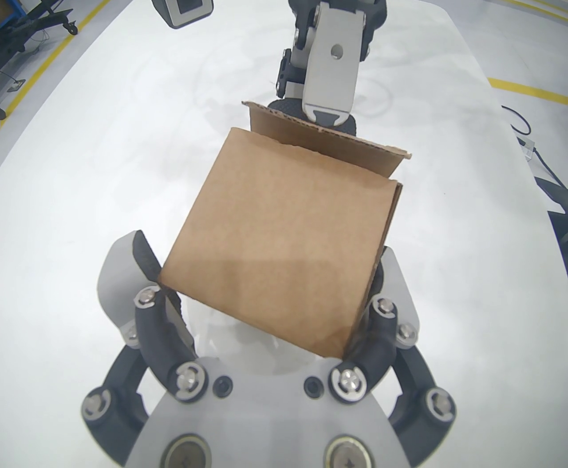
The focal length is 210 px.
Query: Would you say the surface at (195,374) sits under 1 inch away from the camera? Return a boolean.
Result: false
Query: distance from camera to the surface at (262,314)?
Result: approximately 3.3 inches
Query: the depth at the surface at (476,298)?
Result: approximately 6.4 inches
